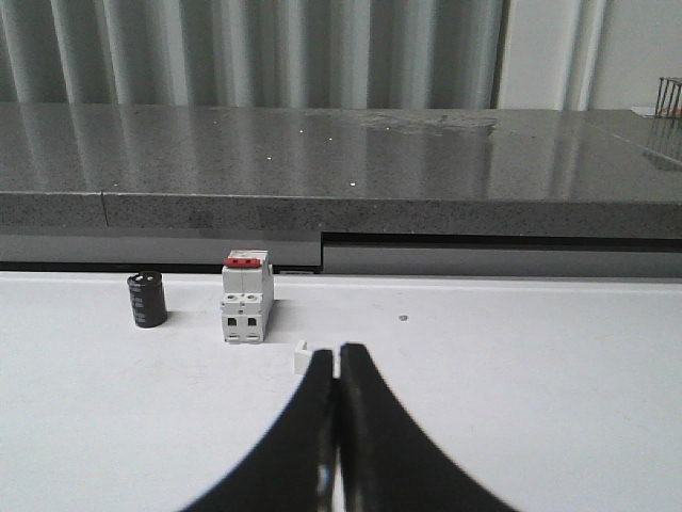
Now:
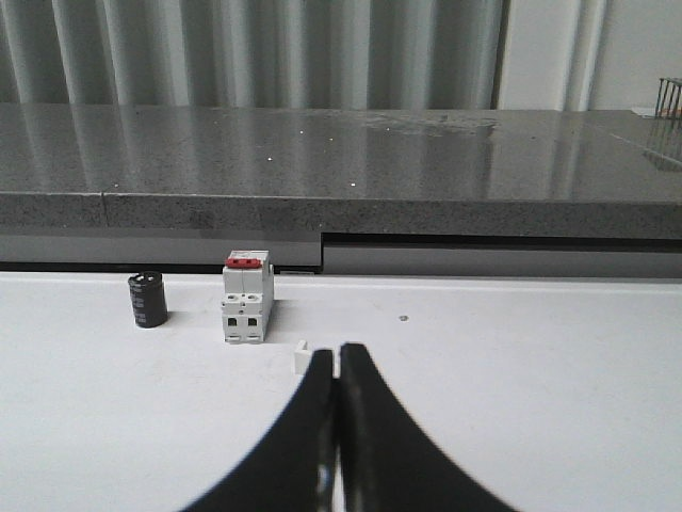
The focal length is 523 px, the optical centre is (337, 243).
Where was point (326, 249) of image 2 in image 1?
[326, 248]
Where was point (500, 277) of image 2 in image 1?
[500, 277]
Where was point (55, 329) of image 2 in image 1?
[54, 328]
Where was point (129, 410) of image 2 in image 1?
[128, 410]
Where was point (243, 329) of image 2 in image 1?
[242, 328]
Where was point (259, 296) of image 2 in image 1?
[258, 295]
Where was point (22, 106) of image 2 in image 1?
[21, 105]
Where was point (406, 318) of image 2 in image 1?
[406, 318]
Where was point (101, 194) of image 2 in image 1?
[100, 194]
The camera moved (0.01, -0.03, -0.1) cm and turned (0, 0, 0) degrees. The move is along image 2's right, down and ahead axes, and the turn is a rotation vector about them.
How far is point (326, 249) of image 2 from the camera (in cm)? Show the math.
Same point in image 1: (326, 248)
Lens distortion: small
With the camera's turn undone = (326, 248) rotated by (0, 0, 0) degrees = (326, 248)
Shift in y = 248 - 249 = -1 px, too small to triangulate
Estimated depth ≈ 59.2 cm
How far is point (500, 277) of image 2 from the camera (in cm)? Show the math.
Same point in image 1: (500, 277)
Lens distortion: small
With the camera's turn undone = (500, 277) rotated by (0, 0, 0) degrees = (500, 277)
Shift in x = 500 - 500 = 0 px, too small to triangulate
Estimated depth ≈ 59.1 cm
